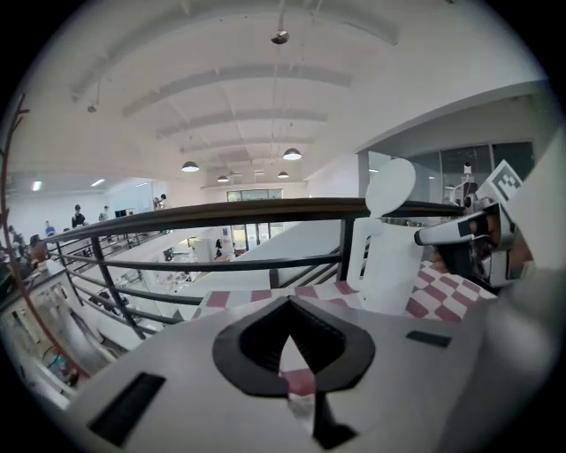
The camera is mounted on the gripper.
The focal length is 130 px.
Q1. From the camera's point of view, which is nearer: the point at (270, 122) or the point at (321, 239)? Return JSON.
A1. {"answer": "point at (321, 239)"}

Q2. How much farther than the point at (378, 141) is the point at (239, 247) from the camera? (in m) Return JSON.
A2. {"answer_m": 5.58}

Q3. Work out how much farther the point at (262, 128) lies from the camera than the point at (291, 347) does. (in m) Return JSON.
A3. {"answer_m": 3.56}

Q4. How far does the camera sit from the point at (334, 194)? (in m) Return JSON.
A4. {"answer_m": 4.11}

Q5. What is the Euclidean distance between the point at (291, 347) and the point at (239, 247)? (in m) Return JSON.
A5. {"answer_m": 7.80}

